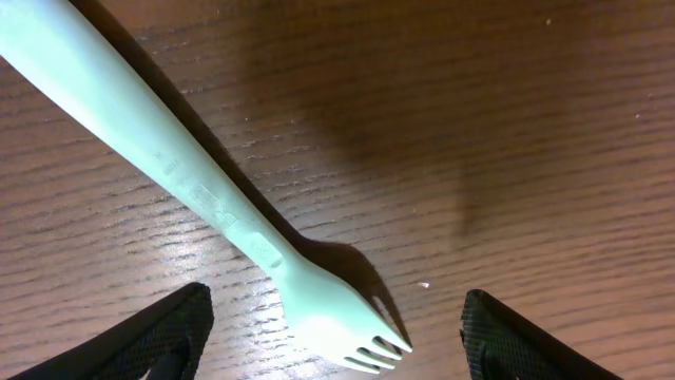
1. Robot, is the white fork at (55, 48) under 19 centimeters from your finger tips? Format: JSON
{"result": true}
